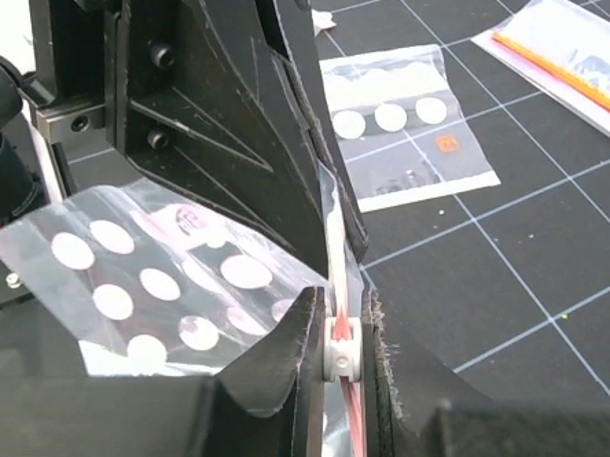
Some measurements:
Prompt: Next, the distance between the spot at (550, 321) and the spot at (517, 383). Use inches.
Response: 2.3 in.

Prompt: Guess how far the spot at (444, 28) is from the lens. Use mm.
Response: 591 mm.

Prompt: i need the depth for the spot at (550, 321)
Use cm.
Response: 38.9 cm.

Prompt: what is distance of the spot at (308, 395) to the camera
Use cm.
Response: 8.3 cm.

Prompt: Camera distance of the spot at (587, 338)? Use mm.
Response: 380 mm.

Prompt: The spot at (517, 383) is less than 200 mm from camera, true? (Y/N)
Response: N.

